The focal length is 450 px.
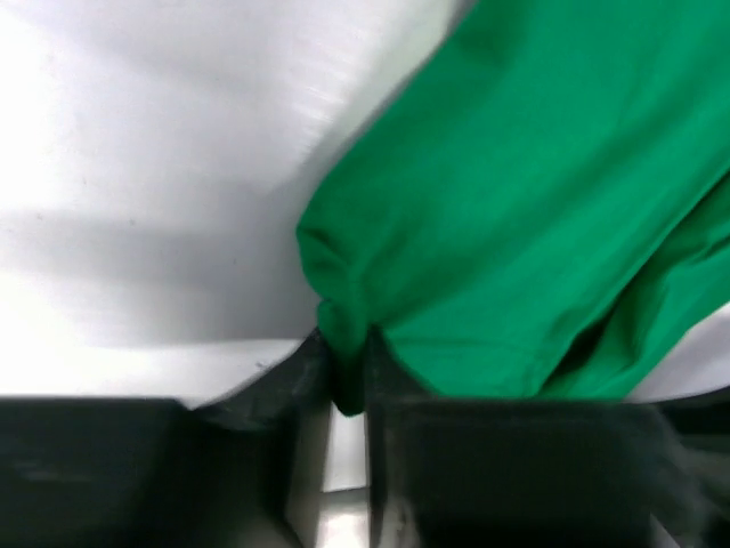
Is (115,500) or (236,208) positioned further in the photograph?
(236,208)

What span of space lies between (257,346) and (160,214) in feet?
0.174

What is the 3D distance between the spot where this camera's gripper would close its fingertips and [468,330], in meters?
0.050

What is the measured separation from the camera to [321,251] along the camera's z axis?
0.400 feet

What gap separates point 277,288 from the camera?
0.427ft

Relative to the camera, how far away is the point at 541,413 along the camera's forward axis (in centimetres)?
3.4

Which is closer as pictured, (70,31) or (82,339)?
(70,31)

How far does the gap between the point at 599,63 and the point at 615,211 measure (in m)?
0.059

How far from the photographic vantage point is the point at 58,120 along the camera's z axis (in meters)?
0.086

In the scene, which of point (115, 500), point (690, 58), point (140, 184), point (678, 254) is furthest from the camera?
point (678, 254)

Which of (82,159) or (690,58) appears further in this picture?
(690,58)

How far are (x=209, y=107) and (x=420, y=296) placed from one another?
3.37 inches

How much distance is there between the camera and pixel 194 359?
13.4 cm

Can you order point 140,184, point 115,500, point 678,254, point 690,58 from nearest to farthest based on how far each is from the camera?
point 115,500
point 140,184
point 690,58
point 678,254

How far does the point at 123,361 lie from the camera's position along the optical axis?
125 mm

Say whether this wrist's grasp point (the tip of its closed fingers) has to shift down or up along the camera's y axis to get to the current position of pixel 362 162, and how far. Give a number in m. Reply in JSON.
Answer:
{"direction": "up", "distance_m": 0.046}

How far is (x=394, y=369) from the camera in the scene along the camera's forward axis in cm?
10.0

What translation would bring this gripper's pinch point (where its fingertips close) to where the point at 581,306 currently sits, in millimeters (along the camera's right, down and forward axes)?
(97, -5, 39)

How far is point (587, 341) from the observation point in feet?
0.702

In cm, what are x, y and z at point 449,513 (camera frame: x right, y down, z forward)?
(0.6, 1.6, 3.0)

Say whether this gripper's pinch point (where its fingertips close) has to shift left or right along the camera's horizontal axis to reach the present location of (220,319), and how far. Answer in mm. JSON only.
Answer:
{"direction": "left", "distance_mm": 36}

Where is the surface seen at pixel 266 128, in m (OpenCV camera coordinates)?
(-0.023, -0.035, 0.103)

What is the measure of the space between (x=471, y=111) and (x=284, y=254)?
0.063 m

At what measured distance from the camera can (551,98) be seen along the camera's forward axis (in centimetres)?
12.4

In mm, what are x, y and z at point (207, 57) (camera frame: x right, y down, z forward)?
(-32, -45, 90)

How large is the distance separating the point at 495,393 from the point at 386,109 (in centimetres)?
14.9

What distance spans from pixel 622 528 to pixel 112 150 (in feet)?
0.343
